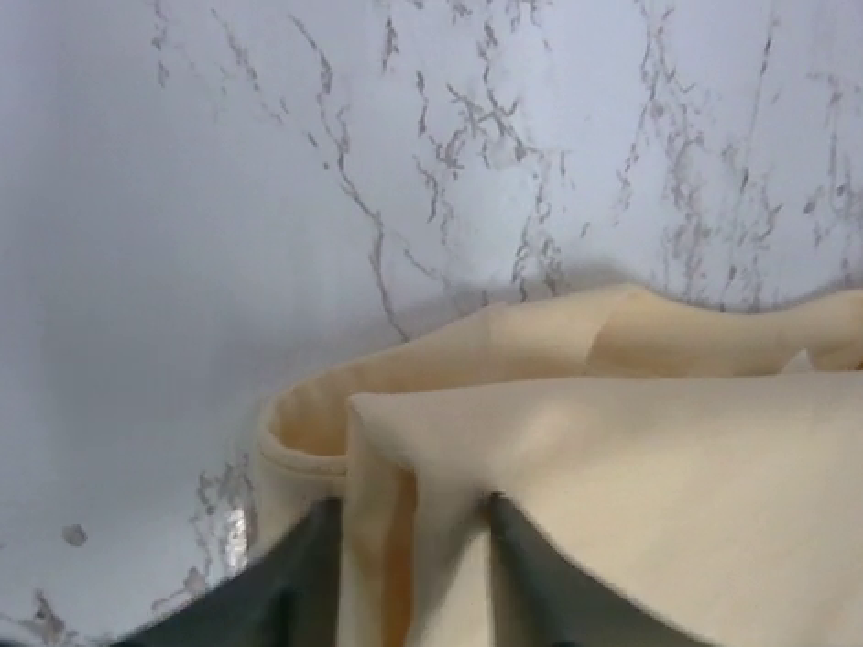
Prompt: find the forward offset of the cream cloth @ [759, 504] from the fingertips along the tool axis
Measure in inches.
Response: 1.2 inches.

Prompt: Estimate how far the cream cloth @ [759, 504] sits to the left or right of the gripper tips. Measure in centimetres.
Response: Right by 9.8 centimetres.

